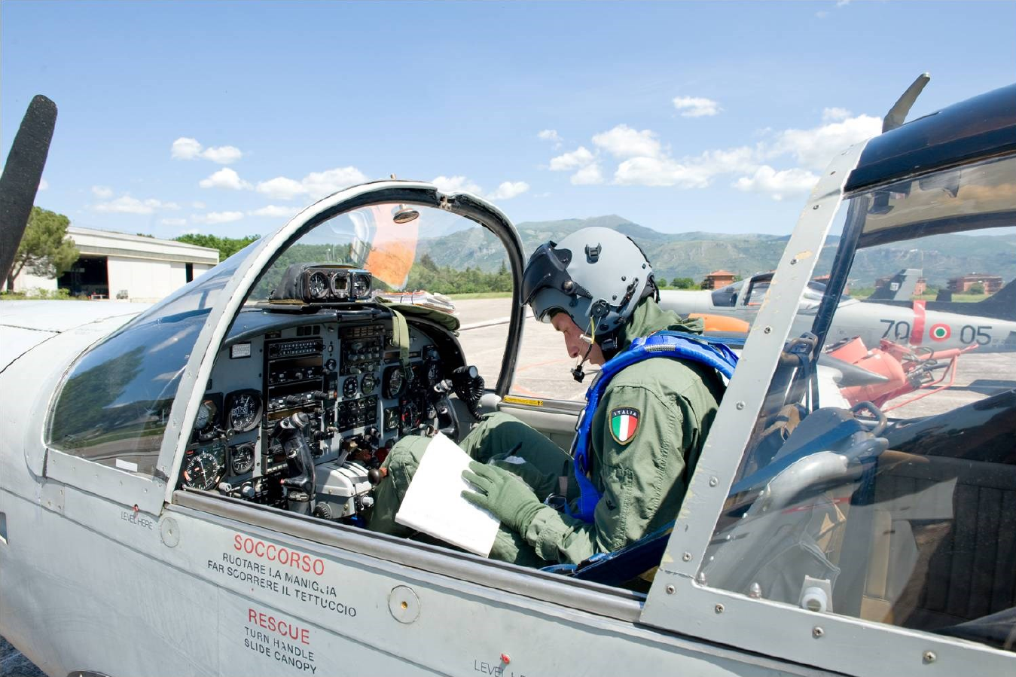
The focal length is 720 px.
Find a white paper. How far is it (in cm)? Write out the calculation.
Position in the image: (446, 500)
Opposite edges: (424, 453), (482, 556)
Size in pixels = √((482 - 424)² + (556 - 453)²) = 118 px
Real size ≈ 23.1 cm
Distance from the camera = focal length × real size / size in pixels = 720 × 23.1 / 118 = 140.9 cm
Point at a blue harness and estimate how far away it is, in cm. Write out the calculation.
Position in the image: (610, 370)
Opposite edges: (565, 508), (689, 336)
Size in pixels = √((689 - 565)² + (508 - 336)²) = 212 px
Real size ≈ 42.0 cm
Distance from the camera = focal length × real size / size in pixels = 720 × 42.0 / 212 = 142.6 cm
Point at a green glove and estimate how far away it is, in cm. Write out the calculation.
Position in the image: (501, 495)
Opposite edges: (465, 470), (532, 517)
Size in pixels = √((532 - 465)² + (517 - 470)²) = 82 px
Real size ≈ 16.5 cm
Distance from the camera = focal length × real size / size in pixels = 720 × 16.5 / 82 = 144.9 cm
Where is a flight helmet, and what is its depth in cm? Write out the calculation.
Position in the image: (588, 281)
Opposite edges: (523, 281), (654, 282)
Size in pixels = √((654 - 523)² + (282 - 281)²) = 131 px
Real size ≈ 29.7 cm
Distance from the camera = focal length × real size / size in pixels = 720 × 29.7 / 131 = 163.2 cm
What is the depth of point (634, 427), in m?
1.283
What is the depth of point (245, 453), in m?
2.331
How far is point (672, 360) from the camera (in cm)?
139.1
